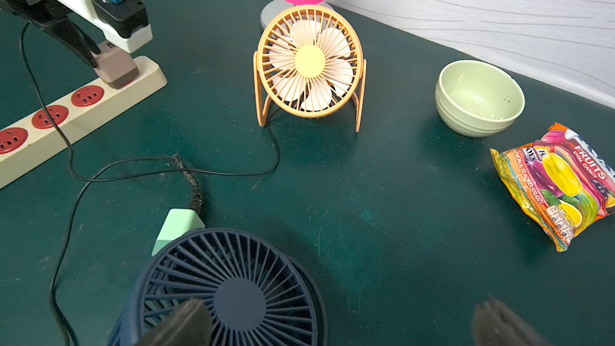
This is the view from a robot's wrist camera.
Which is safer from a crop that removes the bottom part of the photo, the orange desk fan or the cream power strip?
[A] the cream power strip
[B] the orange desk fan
B
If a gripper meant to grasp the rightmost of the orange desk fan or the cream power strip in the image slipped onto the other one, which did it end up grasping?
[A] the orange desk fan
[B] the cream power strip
B
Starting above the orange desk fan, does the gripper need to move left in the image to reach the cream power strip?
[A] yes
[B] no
A
